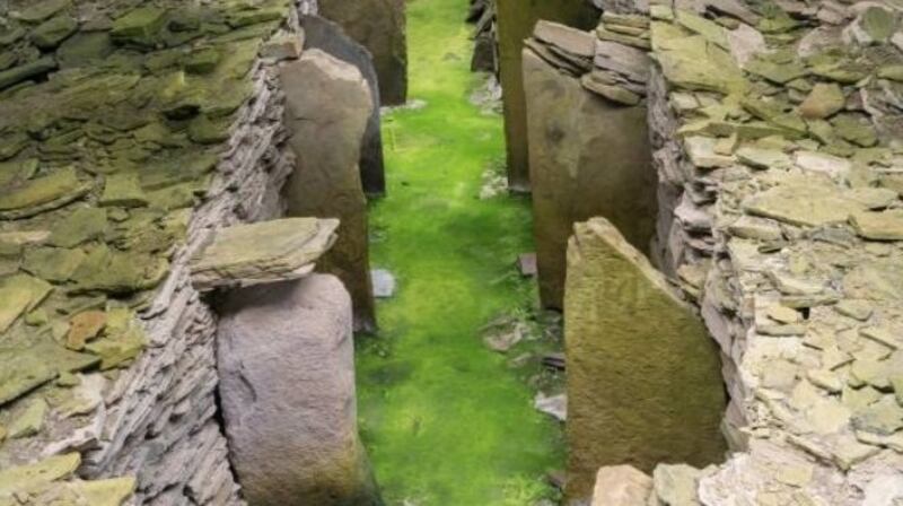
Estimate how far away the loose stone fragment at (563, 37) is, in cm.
667.2
